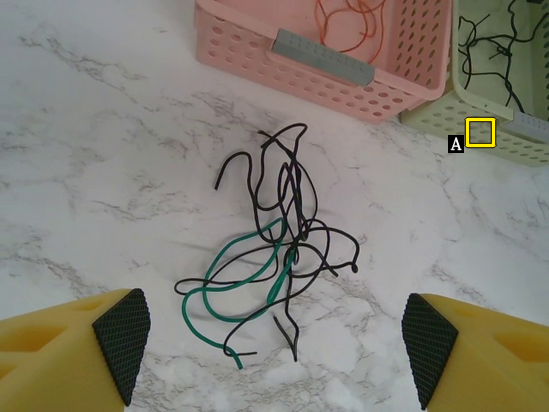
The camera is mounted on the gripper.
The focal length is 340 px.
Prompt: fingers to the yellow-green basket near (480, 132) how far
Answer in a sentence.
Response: The straight-line distance between the gripper tips and the yellow-green basket near (480, 132) is 33.2 cm.

